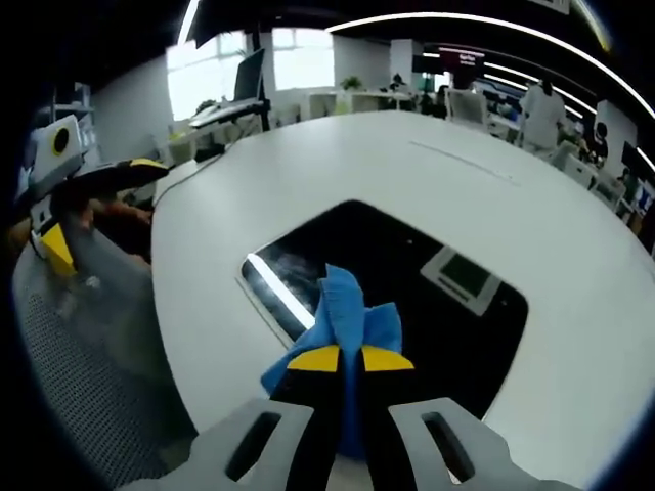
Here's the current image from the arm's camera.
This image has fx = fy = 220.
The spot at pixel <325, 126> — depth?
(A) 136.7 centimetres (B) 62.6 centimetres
B
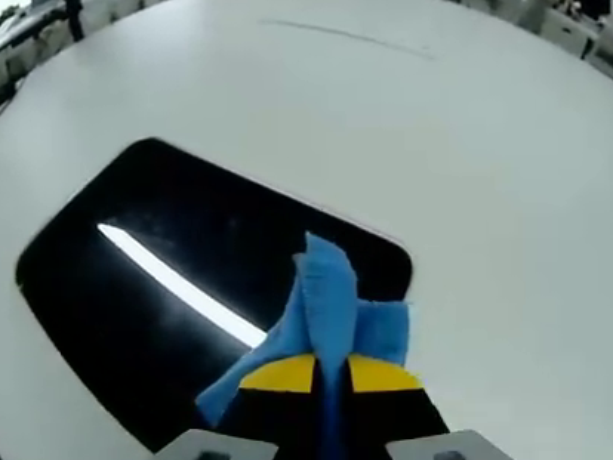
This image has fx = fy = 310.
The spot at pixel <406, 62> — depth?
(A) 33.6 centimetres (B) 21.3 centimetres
A
